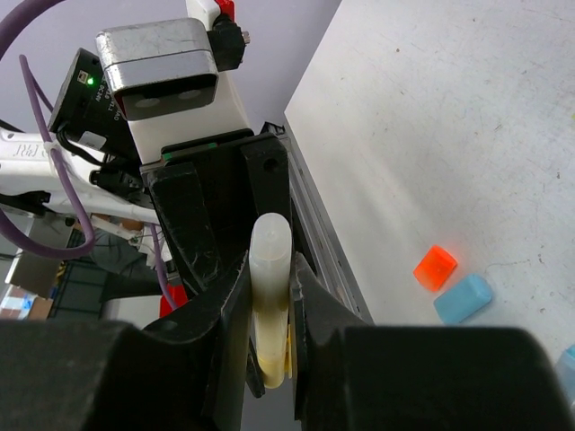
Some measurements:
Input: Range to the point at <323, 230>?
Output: The point at <323, 230> sits about 19.1 in away.
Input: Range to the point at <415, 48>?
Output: The point at <415, 48> sits about 15.8 in away.
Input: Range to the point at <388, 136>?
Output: The point at <388, 136> sits about 15.9 in away.
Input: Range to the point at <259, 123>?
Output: The point at <259, 123> sits about 30.3 in away.
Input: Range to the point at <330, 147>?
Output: The point at <330, 147> sits about 20.5 in away.
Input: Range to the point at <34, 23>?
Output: The point at <34, 23> sits about 21.8 in away.
